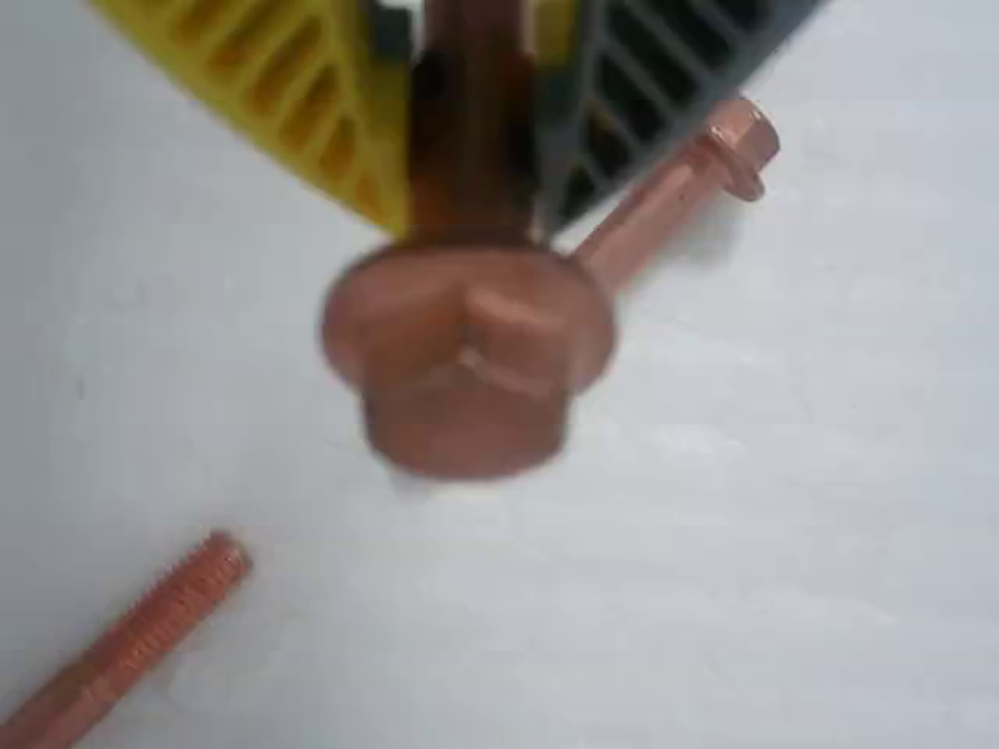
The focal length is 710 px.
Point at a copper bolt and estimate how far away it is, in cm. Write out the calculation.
Pixel: (88, 687)
Endpoints: (107, 632), (144, 672)
Apparent span = √((144 - 107)² + (672 - 632)²) = 54 px
Real span ≈ 1.9 cm
Distance from the camera = focal length · real span / apparent span = 710 · 1.9 / 54 = 25.0 cm
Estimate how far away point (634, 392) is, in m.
0.232
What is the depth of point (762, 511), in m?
0.229
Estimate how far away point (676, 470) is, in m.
0.231
